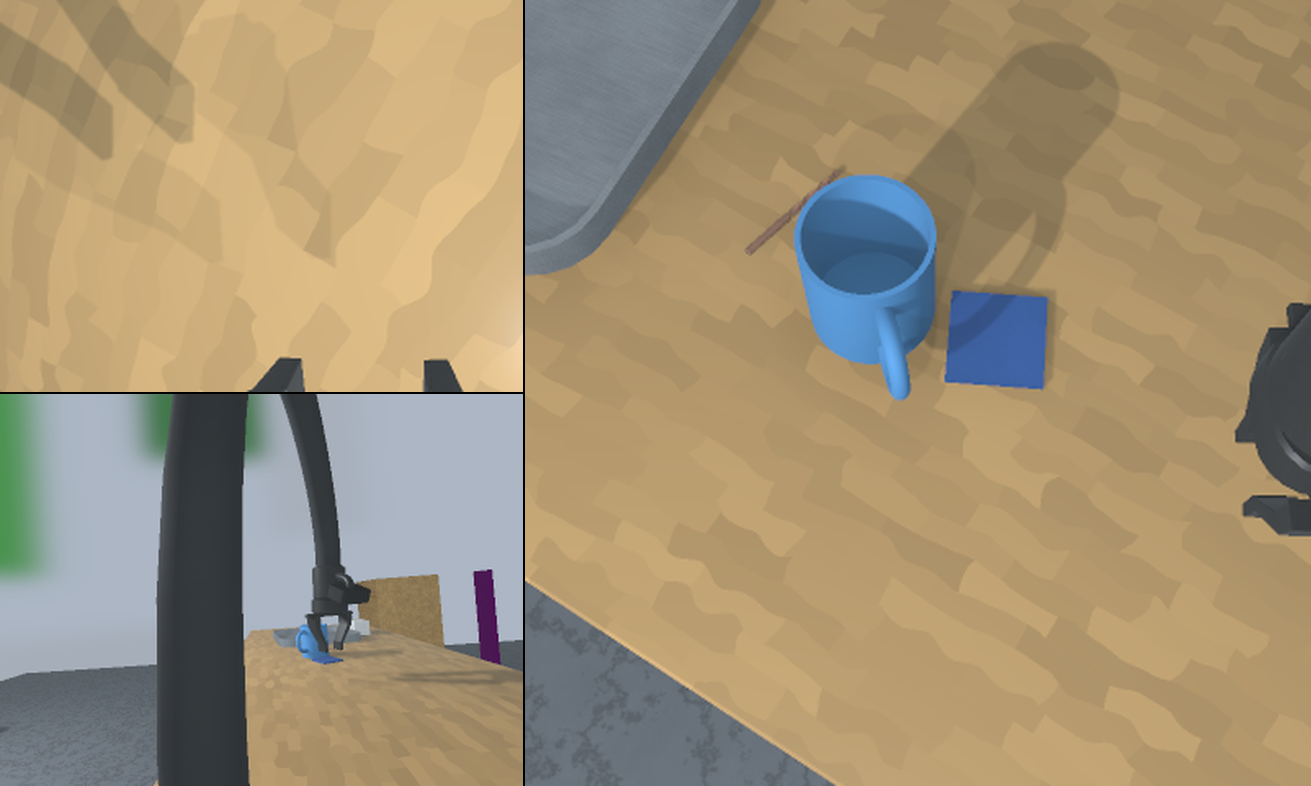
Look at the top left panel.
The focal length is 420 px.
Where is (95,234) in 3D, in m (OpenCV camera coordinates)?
(-0.070, 0.012, 0.171)

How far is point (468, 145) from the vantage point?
4.91 inches

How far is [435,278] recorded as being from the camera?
0.436ft

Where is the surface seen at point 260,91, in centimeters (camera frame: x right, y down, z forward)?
(-0.2, -3.5, 14.3)

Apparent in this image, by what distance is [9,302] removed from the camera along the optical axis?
0.645ft

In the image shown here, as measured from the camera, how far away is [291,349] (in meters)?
0.152

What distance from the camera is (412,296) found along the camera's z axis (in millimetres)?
136

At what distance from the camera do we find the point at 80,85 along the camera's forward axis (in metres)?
0.165

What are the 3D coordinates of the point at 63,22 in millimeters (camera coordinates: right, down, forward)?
(-89, -77, 165)

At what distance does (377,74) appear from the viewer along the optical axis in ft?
0.430

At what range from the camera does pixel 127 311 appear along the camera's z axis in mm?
172

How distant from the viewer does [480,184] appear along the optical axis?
0.125 m
